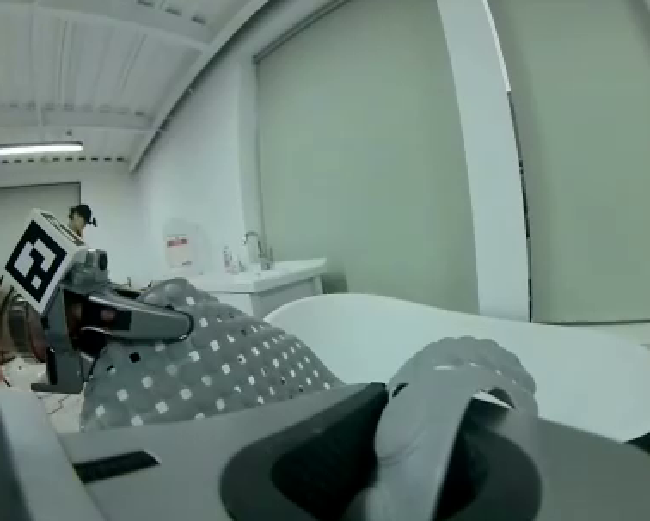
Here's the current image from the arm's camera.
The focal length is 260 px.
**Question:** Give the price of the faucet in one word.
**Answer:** Unknown

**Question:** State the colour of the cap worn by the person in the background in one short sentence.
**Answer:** The cap is black.

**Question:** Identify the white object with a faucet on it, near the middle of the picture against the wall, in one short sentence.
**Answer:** It is a sink.

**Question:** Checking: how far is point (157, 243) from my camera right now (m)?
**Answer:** 3.56 m

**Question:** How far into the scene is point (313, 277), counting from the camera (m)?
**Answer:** 1.41 m

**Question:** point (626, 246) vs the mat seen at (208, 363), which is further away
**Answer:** Point (626, 246)

